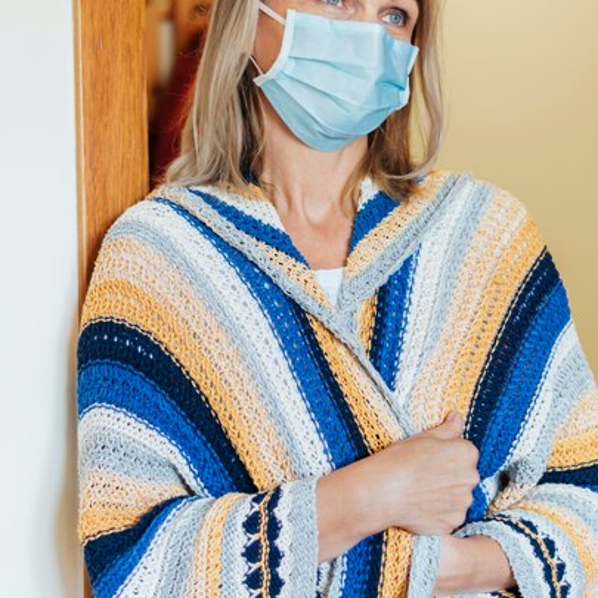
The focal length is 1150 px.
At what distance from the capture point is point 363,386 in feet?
3.68

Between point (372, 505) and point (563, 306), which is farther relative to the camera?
point (563, 306)

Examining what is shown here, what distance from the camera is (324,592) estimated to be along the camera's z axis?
1075mm

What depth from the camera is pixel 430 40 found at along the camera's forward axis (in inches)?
54.0

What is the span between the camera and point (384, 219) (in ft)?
4.09

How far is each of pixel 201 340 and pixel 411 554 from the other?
287 mm

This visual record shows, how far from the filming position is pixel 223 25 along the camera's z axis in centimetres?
129

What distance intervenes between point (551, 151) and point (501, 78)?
7.2 inches

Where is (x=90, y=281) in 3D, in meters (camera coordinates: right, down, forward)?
(-0.21, -0.02, 1.17)

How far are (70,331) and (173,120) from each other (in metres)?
0.97

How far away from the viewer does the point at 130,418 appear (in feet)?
3.51

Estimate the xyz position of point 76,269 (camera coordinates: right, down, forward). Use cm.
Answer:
(-23, -3, 117)

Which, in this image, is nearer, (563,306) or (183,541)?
(183,541)

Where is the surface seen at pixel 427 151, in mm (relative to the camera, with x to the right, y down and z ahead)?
(151, -173, 1351)

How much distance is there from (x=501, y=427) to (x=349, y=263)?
0.75 feet

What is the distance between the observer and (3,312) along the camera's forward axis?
112cm

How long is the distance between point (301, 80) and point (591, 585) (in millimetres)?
604

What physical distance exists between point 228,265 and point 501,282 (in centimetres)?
30

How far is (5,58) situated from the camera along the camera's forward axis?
1.12 m

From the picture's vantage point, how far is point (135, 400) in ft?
3.53

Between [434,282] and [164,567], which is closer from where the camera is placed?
[164,567]
